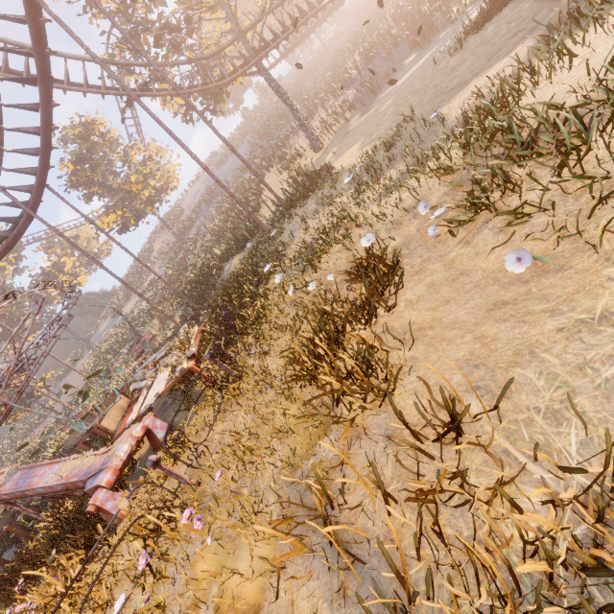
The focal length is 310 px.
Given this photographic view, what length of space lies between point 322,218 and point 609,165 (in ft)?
23.1

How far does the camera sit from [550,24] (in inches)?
196

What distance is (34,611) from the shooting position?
4.79m

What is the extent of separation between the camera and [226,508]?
338 cm

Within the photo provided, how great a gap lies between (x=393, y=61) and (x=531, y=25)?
1759 centimetres

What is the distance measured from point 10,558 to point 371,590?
1557cm

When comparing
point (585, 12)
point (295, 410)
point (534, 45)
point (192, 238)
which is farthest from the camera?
point (192, 238)

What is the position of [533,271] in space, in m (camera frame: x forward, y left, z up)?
(2.61, -1.93, 0.31)

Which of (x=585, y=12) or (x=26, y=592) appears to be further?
(x=26, y=592)

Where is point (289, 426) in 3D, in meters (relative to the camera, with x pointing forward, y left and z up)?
(3.59, 0.21, -1.40)

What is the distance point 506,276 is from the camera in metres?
2.87

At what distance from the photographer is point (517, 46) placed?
6.37m

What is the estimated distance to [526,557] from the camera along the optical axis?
4.71 feet

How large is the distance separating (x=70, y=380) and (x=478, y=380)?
58.1 meters

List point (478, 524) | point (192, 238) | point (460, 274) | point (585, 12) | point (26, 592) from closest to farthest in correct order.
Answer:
1. point (478, 524)
2. point (460, 274)
3. point (585, 12)
4. point (26, 592)
5. point (192, 238)

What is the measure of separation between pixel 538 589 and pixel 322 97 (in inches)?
1312

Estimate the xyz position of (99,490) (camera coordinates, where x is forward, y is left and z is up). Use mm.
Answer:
(5117, 3462, -3062)

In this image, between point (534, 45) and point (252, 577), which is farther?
point (534, 45)

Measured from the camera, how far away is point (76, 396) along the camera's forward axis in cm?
3120

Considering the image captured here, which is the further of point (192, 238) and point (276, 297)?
point (192, 238)

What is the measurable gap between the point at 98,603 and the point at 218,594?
216 centimetres

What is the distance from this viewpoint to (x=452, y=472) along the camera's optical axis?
194 cm

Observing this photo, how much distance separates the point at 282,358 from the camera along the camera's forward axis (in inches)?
198
